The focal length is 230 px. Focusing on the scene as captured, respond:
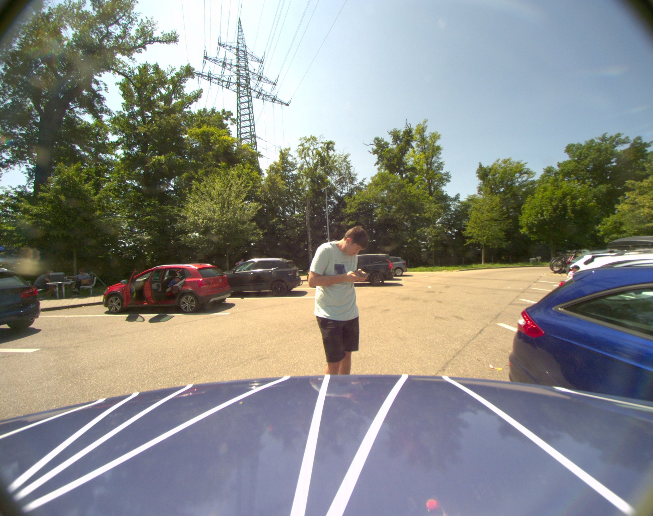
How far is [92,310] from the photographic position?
839 centimetres

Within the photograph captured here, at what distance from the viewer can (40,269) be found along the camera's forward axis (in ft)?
52.2

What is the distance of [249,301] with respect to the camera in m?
9.32

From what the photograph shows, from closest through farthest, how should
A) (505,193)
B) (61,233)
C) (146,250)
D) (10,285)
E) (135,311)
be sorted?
(10,285)
(135,311)
(61,233)
(146,250)
(505,193)

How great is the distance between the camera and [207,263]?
21.3 meters

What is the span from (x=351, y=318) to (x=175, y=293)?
6958 millimetres

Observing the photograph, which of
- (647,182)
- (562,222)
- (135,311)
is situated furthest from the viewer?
(562,222)

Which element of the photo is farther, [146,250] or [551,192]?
[551,192]

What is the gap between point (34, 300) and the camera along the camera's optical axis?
18.3ft

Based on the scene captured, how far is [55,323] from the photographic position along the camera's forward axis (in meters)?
6.75

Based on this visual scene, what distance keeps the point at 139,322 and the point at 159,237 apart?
54.8 ft

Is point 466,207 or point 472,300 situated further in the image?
point 466,207

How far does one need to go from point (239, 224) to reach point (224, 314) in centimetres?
1115

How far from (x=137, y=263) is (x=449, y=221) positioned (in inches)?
1525

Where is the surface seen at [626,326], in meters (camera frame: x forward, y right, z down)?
(1.27, 1.66, 0.36)

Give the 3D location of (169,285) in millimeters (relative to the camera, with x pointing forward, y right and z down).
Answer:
(7159, -4929, 770)

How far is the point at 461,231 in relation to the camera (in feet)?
110

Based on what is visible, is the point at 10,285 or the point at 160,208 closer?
the point at 10,285

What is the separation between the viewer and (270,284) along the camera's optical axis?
9499 millimetres

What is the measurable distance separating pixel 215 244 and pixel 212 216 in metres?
2.31

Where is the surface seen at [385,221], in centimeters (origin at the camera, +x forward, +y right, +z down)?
(2901, 734, -492)

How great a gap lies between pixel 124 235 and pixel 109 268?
3034 millimetres

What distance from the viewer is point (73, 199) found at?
11984 millimetres
